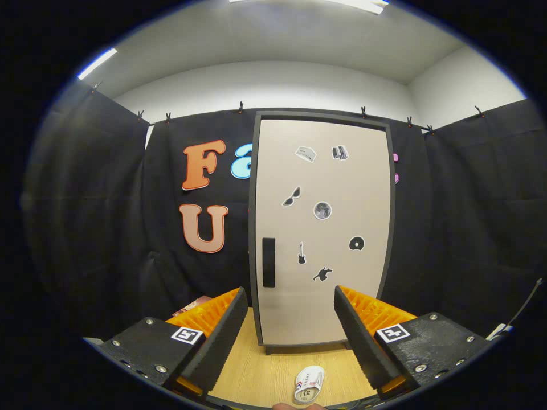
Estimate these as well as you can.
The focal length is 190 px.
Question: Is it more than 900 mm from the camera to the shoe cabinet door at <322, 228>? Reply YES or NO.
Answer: NO

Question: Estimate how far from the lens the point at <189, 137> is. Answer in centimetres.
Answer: About 105.8 cm

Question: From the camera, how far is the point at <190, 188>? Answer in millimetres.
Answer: About 1022 mm

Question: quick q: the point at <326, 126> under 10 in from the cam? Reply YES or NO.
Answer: NO

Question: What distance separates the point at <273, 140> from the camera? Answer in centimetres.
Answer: About 44.0 cm

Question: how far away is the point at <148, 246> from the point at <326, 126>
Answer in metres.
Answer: About 1.194 m

